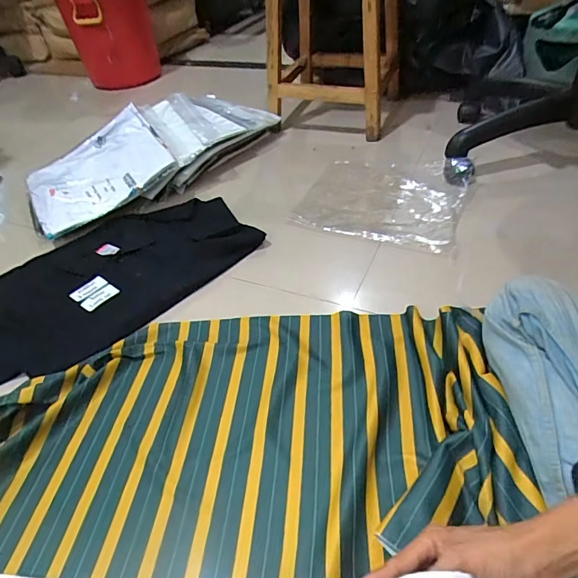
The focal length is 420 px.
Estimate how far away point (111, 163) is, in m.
0.976
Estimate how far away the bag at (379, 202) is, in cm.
91.5
